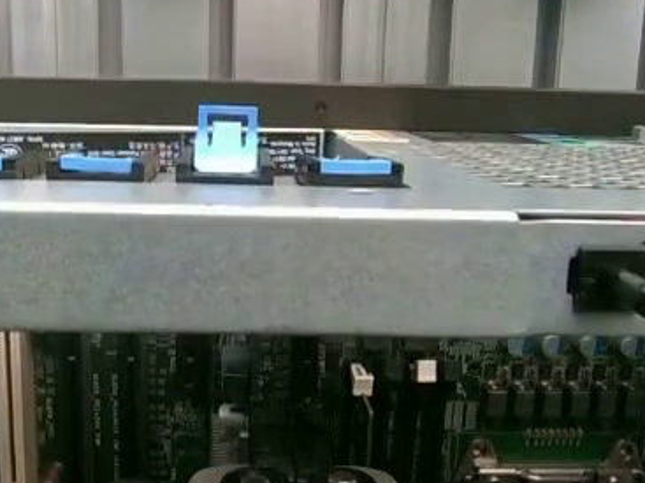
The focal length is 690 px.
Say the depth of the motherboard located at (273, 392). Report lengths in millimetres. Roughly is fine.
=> 254
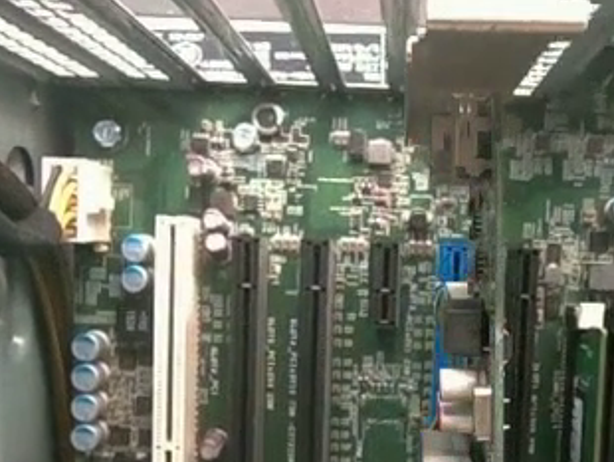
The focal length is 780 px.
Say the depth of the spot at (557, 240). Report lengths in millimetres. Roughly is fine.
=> 231
